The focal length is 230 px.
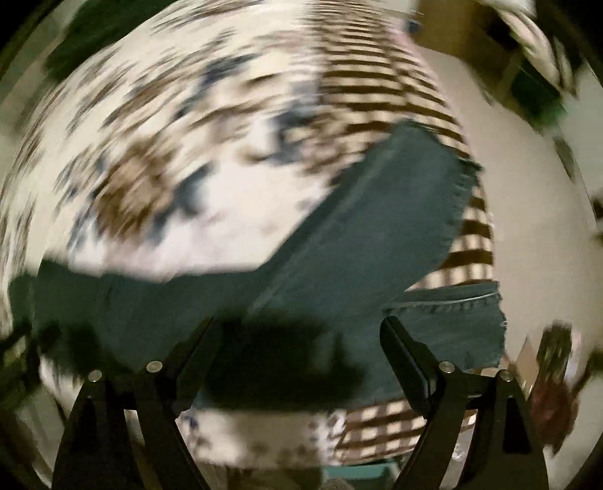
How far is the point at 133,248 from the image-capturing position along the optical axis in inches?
8.77

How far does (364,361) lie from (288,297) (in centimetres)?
10.3

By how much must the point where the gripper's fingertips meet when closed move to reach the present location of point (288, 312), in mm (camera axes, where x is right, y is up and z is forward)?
(-11, -17, 84)

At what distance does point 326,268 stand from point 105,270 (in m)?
0.277

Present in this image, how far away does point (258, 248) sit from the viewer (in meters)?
0.218

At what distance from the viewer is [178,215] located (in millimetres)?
225

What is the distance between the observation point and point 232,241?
8.65 inches

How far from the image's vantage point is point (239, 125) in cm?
23.6

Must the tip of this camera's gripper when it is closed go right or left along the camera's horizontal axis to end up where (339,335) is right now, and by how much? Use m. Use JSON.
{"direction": "right", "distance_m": 0.038}

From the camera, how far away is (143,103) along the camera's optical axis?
0.262 metres

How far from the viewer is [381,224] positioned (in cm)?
21.4

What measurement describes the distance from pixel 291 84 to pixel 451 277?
306mm

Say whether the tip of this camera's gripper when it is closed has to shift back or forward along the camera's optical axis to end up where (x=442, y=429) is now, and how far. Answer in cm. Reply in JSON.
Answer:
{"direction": "back", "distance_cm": 9.1}

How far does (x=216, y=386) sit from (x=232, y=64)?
440 mm

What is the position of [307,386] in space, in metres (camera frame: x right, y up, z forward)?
(0.008, -0.133, 0.207)

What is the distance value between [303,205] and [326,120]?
0.365ft

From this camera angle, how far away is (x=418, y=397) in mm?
63

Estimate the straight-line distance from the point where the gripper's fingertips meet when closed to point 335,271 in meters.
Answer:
0.090

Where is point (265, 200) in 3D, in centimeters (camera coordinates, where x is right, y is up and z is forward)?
(-3.3, 5.4, 22.3)

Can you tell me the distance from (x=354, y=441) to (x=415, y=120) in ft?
1.371

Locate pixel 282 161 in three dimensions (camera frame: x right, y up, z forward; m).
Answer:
(-0.018, 0.098, 0.228)

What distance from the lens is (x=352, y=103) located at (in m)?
0.237
